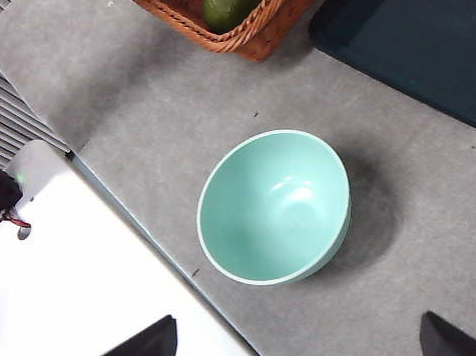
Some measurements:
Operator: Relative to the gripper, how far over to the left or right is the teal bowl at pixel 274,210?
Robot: It comes to 0.8 inches to the left.
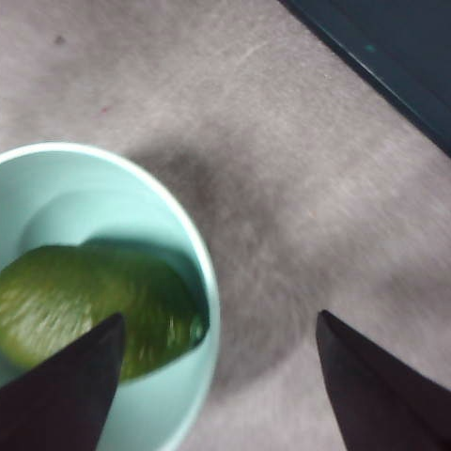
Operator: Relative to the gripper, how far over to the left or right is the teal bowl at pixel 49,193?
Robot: It comes to 2.8 inches to the left.
